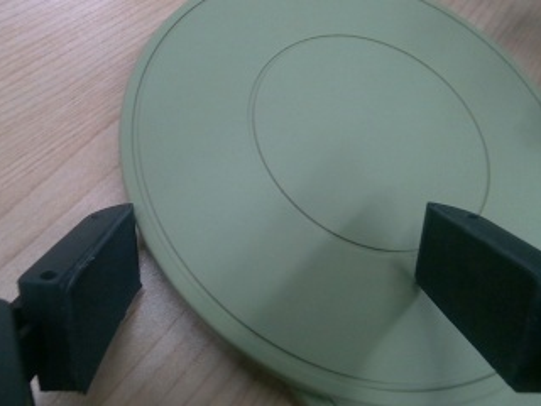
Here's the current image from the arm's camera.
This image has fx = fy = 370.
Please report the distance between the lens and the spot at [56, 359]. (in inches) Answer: 2 inches
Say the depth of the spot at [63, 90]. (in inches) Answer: 5 inches
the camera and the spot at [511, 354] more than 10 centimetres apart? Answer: No
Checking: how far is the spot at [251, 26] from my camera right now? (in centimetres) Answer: 12 centimetres
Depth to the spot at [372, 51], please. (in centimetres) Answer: 14 centimetres
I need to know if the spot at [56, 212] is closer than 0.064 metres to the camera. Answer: No
